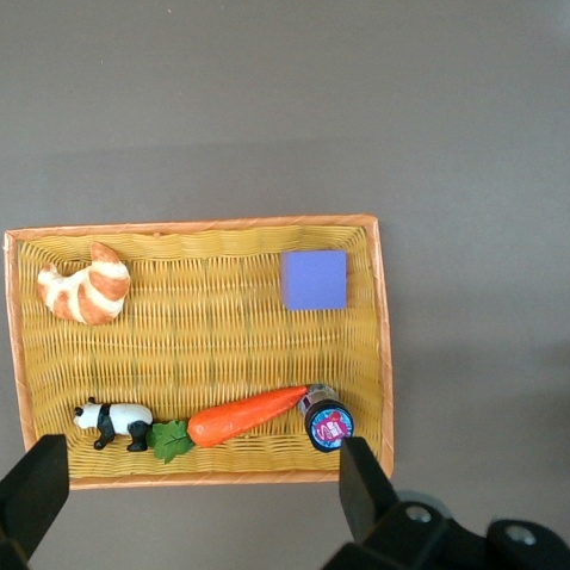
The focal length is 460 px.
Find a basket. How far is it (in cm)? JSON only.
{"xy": [203, 336], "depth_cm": 54.5}
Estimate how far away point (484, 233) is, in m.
0.544
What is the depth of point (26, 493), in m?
0.121
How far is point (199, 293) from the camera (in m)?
0.543
